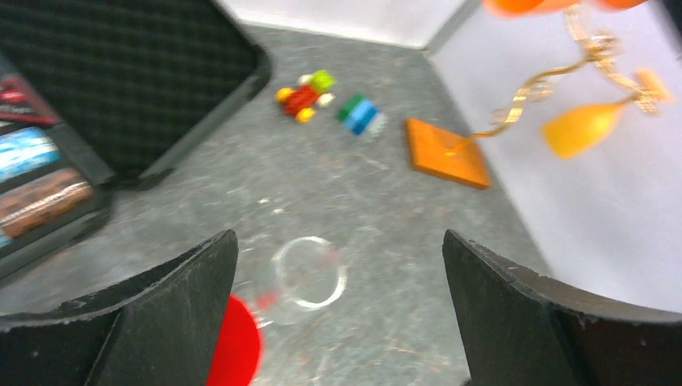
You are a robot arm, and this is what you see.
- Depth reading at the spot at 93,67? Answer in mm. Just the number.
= 370
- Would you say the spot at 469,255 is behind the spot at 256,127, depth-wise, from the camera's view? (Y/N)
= N.
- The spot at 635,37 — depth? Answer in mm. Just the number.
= 641
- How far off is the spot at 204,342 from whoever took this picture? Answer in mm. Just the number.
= 111
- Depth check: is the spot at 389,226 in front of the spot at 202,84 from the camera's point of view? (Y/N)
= N.
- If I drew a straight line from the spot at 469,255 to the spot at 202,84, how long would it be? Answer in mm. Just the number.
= 351
